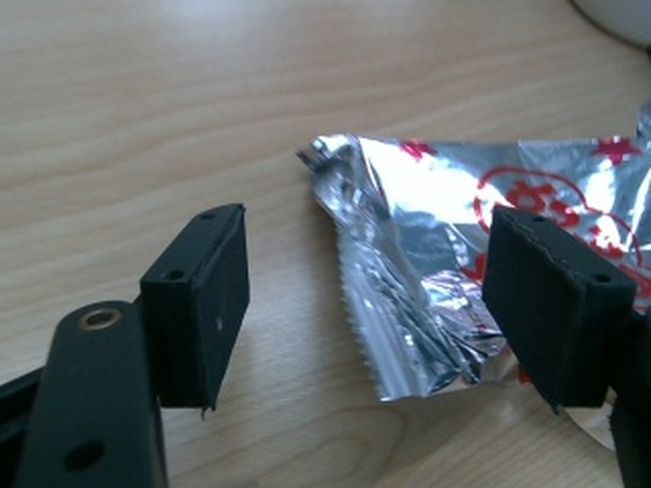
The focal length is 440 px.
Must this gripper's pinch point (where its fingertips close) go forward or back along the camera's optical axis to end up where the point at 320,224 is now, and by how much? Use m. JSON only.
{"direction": "forward", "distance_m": 0.044}

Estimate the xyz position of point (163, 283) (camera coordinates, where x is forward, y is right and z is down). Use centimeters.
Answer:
(7.2, -2.6, 0.6)

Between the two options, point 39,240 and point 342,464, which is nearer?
point 342,464

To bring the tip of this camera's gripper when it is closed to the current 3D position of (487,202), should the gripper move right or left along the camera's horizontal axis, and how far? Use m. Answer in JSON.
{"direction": "right", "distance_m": 0.048}

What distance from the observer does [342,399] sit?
12.3 centimetres

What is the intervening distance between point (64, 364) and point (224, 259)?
33 mm

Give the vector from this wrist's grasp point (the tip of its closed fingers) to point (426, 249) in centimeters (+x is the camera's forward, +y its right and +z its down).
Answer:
(2.8, 2.3, 0.6)

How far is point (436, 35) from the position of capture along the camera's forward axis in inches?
8.53

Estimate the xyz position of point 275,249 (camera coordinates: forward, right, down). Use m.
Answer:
(0.144, -0.016, 0.002)

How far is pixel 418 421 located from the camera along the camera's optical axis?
122mm

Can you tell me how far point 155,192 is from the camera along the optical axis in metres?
0.150

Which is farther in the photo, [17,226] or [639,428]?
[17,226]

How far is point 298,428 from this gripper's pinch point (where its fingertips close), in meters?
0.057

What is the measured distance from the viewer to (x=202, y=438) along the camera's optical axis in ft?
0.375

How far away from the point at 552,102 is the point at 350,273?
0.155 meters

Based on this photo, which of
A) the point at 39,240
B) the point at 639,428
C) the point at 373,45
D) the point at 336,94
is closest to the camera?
the point at 639,428

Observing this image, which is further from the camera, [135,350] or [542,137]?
[542,137]

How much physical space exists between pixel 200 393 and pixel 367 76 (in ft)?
0.520

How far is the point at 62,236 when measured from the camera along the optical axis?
5.41 inches

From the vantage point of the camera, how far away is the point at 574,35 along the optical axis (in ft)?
0.771

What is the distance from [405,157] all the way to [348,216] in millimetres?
46

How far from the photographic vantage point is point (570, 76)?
0.706 feet

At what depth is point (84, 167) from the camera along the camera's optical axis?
0.495 feet

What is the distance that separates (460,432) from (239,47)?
17.2 cm

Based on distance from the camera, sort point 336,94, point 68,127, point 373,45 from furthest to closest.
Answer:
point 373,45
point 336,94
point 68,127

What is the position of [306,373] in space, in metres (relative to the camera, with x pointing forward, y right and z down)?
(0.126, -0.005, 0.037)

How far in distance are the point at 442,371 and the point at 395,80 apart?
143 millimetres
